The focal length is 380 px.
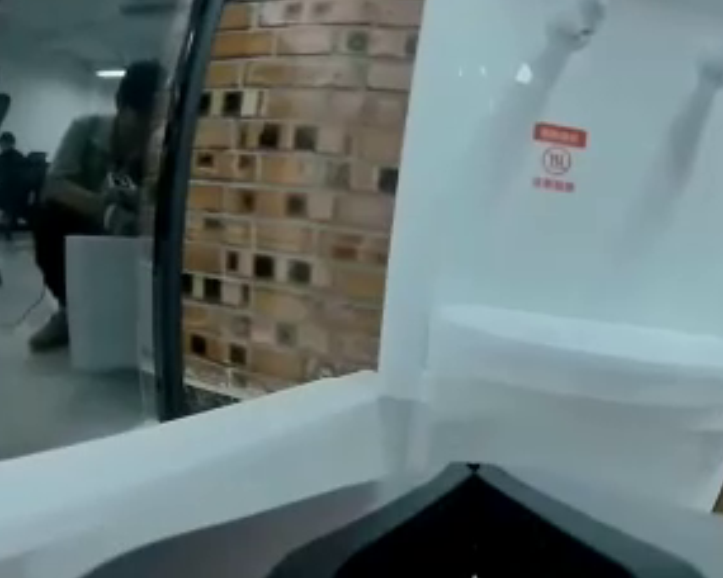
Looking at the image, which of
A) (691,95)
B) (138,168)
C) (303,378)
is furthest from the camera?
(303,378)

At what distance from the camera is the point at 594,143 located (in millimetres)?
201

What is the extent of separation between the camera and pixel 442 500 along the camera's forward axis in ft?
0.280

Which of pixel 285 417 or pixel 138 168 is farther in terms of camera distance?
pixel 138 168

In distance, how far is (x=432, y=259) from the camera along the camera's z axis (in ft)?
0.706

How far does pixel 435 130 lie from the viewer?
0.669 ft

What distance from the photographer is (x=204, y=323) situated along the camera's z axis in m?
0.807

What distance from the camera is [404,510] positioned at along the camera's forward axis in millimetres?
79

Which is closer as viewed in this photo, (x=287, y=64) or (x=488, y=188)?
(x=488, y=188)

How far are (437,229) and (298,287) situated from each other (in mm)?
536

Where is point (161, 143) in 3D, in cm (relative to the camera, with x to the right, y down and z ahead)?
(-31.8, -21.8, 56.8)

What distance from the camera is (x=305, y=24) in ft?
2.090

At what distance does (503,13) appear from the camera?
0.659 feet

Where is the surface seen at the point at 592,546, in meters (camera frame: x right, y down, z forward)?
(0.040, 0.050, 0.055)

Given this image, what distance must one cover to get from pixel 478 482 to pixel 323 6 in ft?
2.573

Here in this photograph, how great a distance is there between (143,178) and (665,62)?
0.666 m

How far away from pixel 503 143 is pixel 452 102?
43 millimetres

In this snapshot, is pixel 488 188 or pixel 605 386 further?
pixel 488 188

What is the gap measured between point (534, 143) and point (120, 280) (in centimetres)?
62.2

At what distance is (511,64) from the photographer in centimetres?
20.7

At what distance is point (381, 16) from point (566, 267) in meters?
0.604

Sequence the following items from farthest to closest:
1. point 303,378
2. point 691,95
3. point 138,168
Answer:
point 303,378 → point 138,168 → point 691,95

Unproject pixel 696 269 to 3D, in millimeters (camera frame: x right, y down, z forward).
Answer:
(221, -12, 192)
